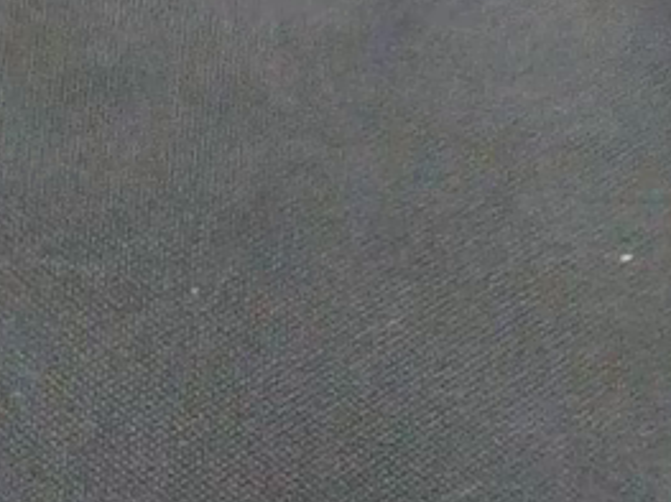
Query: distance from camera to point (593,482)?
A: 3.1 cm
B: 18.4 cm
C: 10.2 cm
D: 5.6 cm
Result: B: 18.4 cm
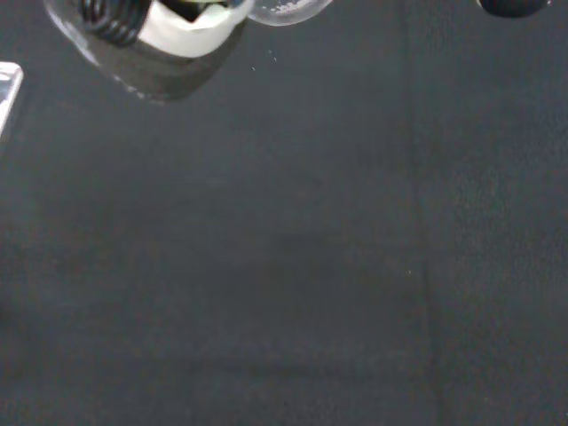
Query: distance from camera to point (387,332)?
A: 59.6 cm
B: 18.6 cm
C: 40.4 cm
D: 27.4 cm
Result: D: 27.4 cm
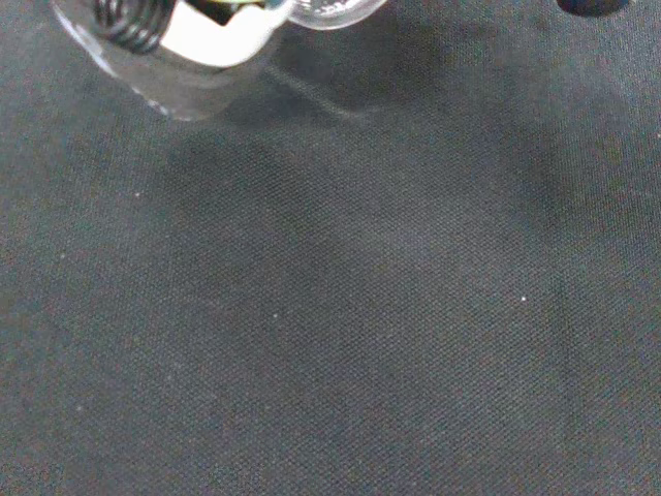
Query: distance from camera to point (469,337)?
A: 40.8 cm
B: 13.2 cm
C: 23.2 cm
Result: B: 13.2 cm
